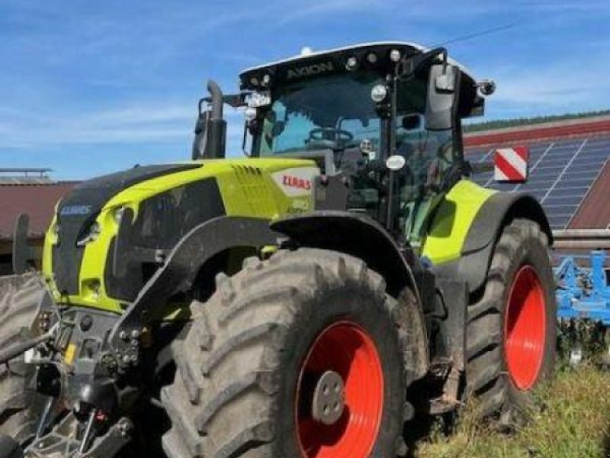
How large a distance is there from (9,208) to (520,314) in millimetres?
9912

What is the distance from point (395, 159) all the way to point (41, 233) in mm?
7589

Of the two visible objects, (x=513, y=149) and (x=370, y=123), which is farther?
(x=513, y=149)

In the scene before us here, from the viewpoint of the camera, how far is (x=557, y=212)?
13.3 metres

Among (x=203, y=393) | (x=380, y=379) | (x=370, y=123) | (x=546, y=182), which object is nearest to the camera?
(x=203, y=393)

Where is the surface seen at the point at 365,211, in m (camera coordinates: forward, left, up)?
(5.09, -0.38, 0.11)

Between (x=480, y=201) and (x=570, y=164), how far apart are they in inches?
393

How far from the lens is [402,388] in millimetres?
4309

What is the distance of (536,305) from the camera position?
6.22m

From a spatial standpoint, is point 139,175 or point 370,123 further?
point 370,123

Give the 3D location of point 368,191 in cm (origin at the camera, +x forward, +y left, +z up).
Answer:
(510, -40, 23)

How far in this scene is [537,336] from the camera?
20.3 feet

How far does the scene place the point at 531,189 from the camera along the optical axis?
46.1 feet

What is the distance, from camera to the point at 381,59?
5.09m

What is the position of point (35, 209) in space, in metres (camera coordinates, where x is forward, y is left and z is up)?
(13.71, 4.52, 0.33)

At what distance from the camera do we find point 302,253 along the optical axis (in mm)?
4039

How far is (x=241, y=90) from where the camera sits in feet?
19.6

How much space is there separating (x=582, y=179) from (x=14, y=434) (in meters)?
12.0

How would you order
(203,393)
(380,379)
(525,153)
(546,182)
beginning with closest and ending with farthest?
(203,393), (380,379), (525,153), (546,182)

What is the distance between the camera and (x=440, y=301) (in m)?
5.21

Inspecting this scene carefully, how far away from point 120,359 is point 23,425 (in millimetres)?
1076

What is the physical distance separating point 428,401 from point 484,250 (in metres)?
1.10

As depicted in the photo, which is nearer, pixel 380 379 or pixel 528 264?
pixel 380 379
